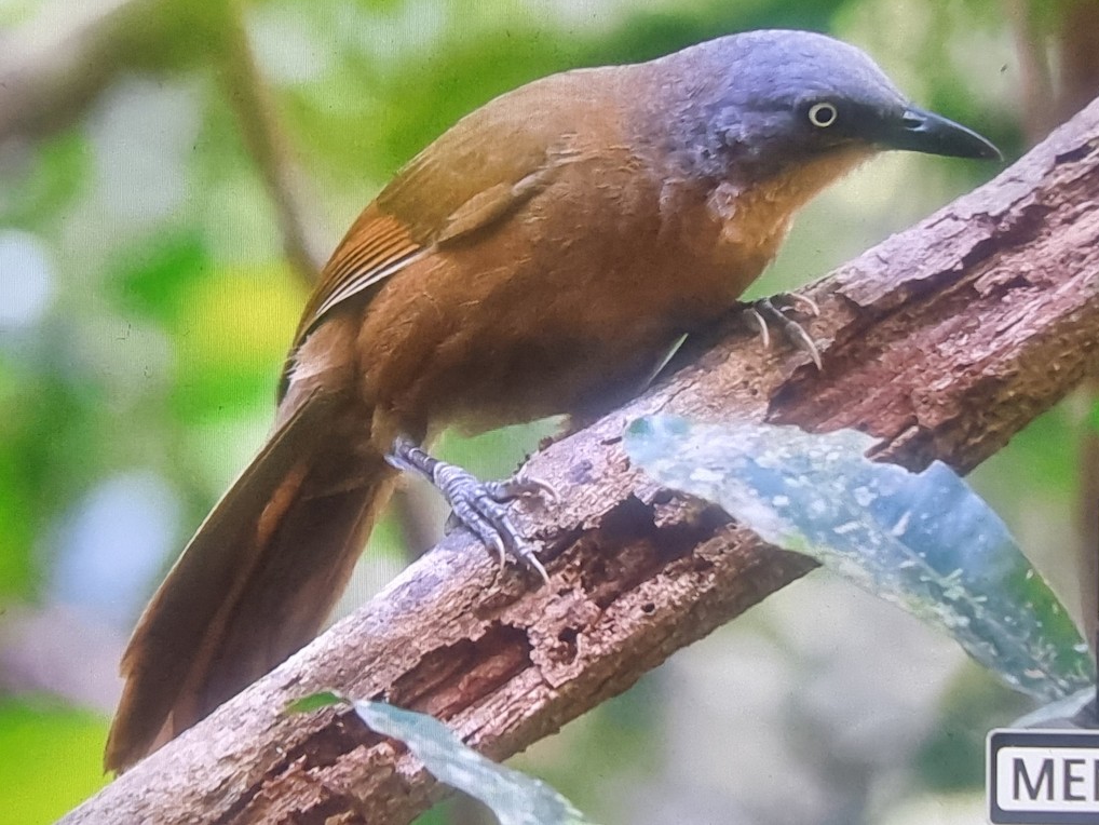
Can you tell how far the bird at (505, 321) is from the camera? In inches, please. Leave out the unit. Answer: 13.7
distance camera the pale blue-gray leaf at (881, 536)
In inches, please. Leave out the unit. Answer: 13.1
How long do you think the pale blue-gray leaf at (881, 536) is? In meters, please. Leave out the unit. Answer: 0.100
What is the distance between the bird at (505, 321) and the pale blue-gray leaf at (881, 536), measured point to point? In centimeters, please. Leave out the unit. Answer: 8.6
